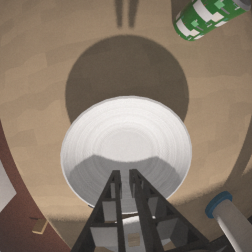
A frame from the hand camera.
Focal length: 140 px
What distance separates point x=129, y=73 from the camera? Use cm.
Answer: 19.3 cm, roughly.
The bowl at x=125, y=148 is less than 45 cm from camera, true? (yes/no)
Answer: Yes
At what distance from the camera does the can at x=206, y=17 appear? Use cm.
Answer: Estimated at 10.7 cm.
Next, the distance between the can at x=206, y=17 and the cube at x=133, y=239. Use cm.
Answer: ~43.5 cm
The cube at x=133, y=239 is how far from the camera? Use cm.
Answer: 24.8 cm.
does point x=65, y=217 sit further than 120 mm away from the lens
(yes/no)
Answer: Yes
